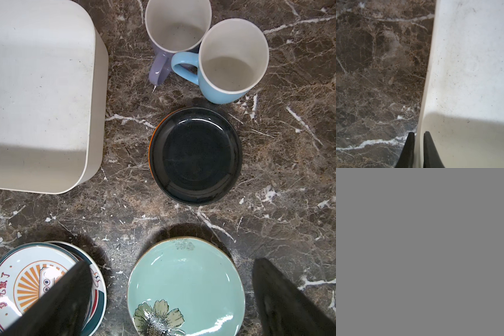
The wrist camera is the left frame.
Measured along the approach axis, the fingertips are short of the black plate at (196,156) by 242 millimetres.
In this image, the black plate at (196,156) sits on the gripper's right.
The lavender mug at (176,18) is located 335 millimetres from the end effector's fingertips.
